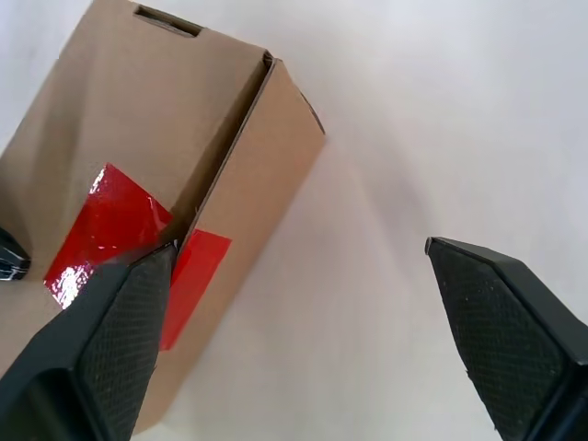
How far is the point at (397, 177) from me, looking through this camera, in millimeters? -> 137 mm
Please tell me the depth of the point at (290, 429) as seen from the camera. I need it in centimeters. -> 13.5 cm
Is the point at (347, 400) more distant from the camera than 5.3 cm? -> yes
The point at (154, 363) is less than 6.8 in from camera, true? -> yes
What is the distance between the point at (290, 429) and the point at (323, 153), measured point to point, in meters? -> 0.108 m
